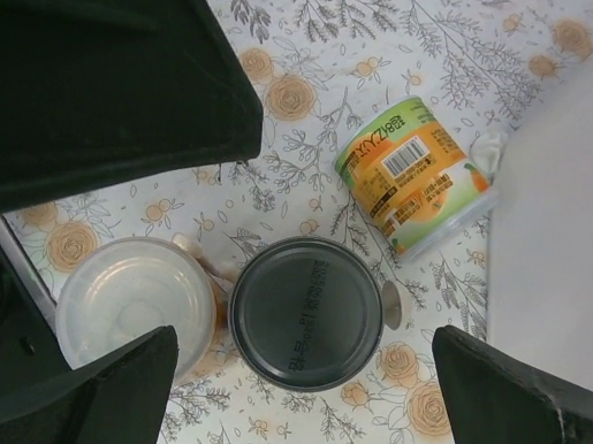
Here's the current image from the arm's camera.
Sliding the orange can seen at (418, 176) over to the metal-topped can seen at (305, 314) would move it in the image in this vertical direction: down.
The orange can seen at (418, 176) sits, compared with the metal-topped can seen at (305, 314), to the right in the photo.
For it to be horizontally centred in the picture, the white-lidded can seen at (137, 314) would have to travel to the right.
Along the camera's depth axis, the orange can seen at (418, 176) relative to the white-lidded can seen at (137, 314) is farther.
